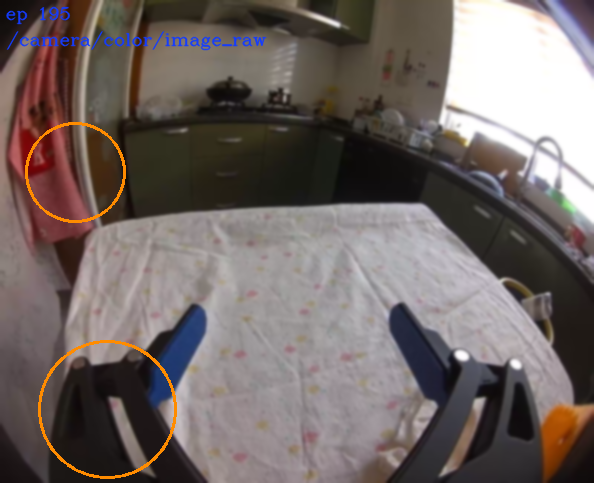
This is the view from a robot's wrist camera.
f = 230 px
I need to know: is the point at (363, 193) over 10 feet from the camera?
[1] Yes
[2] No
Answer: [2]
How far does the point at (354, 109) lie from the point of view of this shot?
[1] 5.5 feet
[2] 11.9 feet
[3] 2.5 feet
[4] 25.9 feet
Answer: [1]
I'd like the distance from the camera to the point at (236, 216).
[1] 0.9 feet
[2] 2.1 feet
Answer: [1]
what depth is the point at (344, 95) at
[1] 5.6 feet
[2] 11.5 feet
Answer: [1]
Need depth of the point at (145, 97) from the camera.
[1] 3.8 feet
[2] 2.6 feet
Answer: [1]
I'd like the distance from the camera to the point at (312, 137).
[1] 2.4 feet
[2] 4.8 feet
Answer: [2]
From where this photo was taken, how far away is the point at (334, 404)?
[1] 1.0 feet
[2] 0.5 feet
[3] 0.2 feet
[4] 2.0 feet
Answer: [2]
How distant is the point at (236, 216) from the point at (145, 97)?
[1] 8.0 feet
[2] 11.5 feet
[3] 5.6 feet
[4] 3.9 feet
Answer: [3]
